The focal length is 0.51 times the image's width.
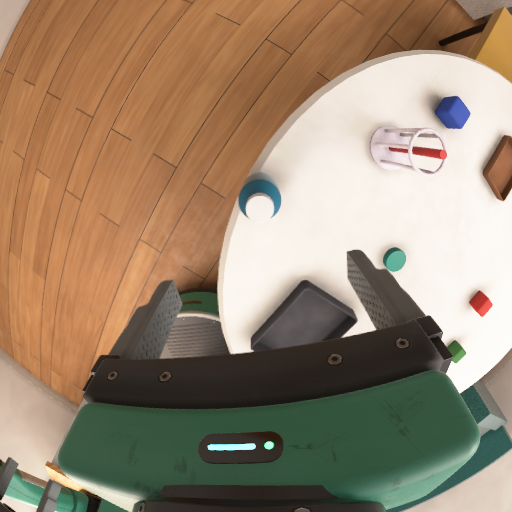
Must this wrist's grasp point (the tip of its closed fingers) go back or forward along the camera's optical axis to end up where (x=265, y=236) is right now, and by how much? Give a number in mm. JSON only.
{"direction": "forward", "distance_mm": 279}

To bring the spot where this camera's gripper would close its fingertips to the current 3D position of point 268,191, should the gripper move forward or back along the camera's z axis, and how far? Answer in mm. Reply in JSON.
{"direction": "forward", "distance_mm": 147}

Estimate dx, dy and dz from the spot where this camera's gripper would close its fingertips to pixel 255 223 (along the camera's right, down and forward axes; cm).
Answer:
(-0.4, -6.9, 27.0)

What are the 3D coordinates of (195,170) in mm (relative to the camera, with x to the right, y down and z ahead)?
(-264, -373, 1082)

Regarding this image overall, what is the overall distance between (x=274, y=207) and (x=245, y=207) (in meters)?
0.036

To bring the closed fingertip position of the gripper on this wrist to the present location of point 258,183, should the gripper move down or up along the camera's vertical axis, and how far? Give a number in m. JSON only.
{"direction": "up", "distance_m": 0.104}

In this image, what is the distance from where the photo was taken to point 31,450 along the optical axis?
1275 mm

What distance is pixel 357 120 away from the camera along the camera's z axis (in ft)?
1.174

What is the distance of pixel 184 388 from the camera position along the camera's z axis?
66 mm

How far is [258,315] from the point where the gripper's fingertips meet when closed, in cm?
36.3

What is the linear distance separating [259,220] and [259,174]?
0.344 ft

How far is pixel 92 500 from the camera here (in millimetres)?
439

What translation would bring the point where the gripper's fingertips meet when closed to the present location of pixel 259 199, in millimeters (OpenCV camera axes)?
(1, -77, 121)

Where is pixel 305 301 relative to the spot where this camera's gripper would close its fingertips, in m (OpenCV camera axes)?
(0.092, 0.072, 0.326)

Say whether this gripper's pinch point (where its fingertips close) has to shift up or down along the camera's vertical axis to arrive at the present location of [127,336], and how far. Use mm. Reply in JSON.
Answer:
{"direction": "down", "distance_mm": 24}

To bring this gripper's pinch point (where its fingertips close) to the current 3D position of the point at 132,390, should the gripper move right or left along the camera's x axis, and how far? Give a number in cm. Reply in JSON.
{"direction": "left", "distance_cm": 4.0}

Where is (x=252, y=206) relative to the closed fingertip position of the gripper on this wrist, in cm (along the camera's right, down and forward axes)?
(-0.7, -7.0, 12.4)

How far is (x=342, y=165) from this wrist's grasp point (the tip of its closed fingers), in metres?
0.309

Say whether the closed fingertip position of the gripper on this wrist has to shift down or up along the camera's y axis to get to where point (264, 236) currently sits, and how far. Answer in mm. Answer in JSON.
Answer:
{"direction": "up", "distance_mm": 48}
